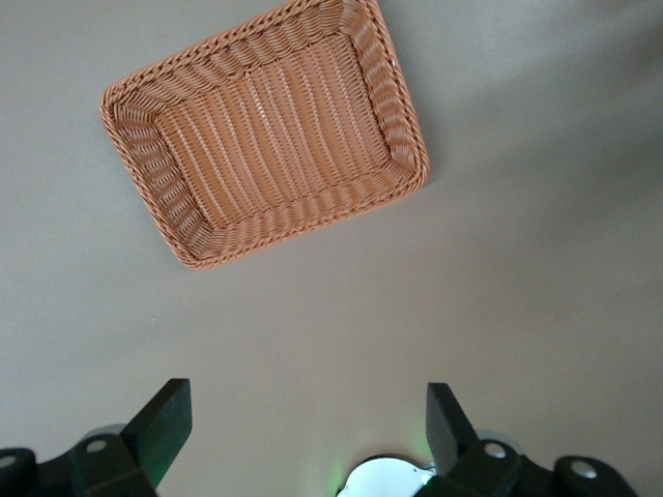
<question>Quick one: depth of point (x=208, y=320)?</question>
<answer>I'd say 62.0 centimetres.</answer>
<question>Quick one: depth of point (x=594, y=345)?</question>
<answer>I'd say 61.4 centimetres.</answer>
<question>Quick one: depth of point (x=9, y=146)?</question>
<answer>I'd say 54.4 centimetres.</answer>
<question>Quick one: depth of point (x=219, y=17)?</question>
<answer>I'd say 48.8 centimetres.</answer>
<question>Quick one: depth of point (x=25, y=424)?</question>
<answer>I'd say 69.3 centimetres.</answer>
